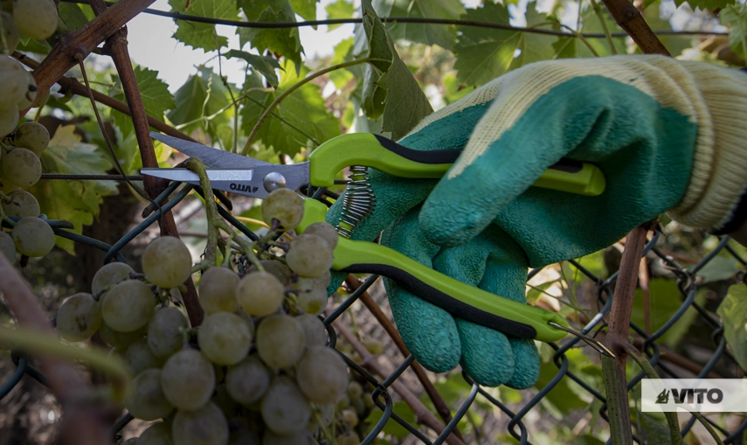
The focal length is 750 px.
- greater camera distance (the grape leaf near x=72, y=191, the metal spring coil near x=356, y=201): the grape leaf
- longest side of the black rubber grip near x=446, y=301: 7.3 centimeters
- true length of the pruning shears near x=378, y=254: 18.6 centimeters
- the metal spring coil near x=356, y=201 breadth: 1.2 centimeters
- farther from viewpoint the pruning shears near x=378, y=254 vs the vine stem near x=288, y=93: the vine stem
